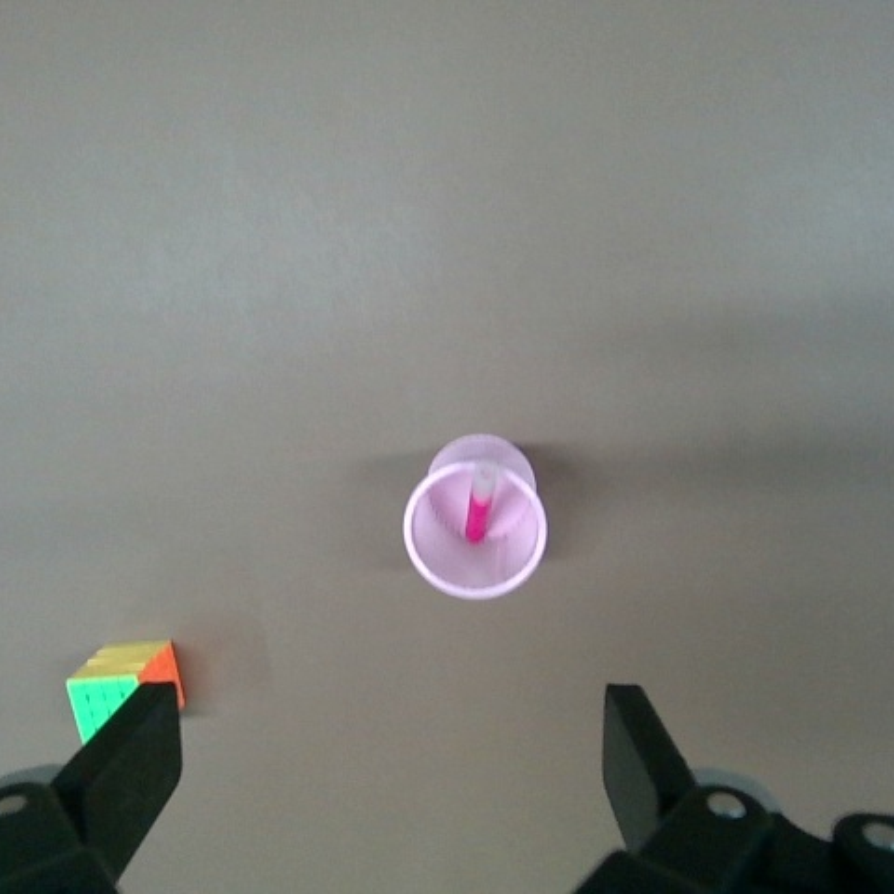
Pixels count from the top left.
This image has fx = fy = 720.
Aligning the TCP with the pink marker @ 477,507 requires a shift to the right.
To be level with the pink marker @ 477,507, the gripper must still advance 310 millimetres.
